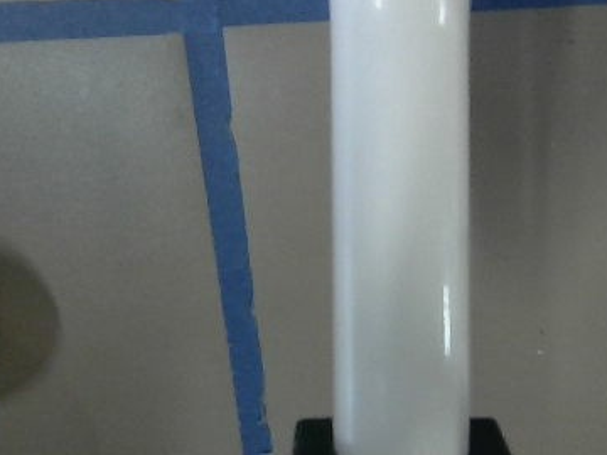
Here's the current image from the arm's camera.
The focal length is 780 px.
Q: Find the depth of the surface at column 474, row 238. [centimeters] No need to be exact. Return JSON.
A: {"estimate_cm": 22}
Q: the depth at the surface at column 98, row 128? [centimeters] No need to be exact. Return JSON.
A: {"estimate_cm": 21}
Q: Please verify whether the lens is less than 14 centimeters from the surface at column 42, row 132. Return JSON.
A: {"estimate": false}
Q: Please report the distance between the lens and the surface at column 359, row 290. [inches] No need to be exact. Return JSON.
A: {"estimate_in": 5}
